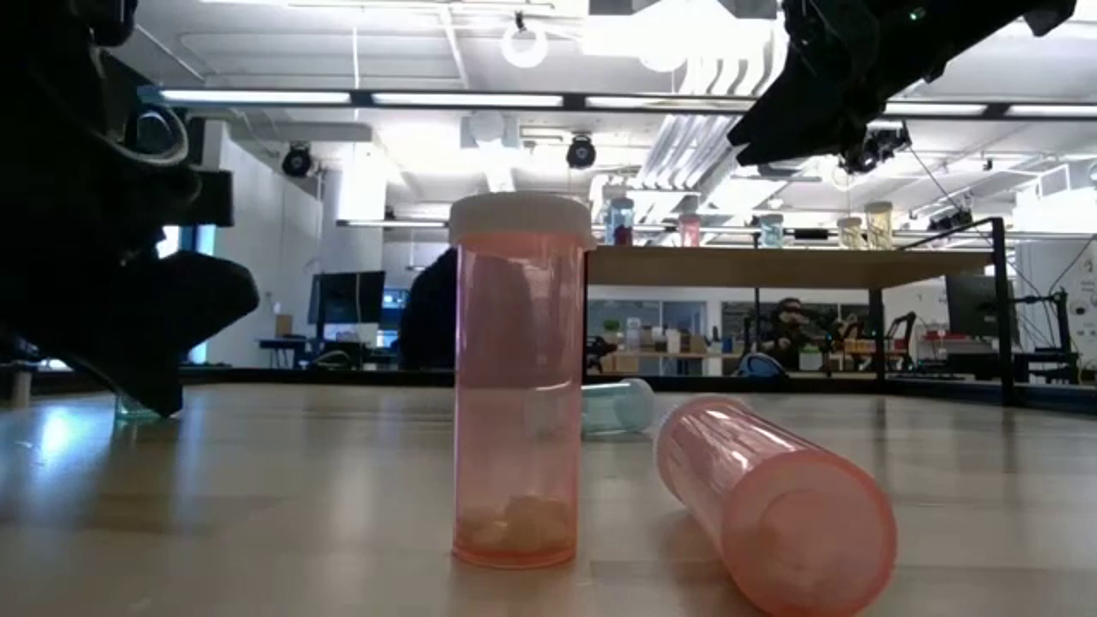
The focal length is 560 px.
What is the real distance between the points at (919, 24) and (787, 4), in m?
0.096
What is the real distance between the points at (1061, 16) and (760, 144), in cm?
19.4
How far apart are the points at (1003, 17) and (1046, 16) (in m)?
0.025
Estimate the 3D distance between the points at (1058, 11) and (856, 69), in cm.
14.8
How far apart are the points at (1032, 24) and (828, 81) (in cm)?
15.3
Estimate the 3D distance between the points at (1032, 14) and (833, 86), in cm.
14.9
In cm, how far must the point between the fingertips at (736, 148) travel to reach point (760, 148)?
2.7
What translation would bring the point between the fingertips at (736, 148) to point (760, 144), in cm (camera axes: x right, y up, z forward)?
2.4, 0.6, 1.2
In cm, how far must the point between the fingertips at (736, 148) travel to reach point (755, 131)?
3.4
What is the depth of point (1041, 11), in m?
0.369
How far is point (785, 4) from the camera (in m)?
0.429
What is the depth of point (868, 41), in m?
0.330
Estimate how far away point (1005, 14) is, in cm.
37.0
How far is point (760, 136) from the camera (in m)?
0.420
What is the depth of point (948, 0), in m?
0.370
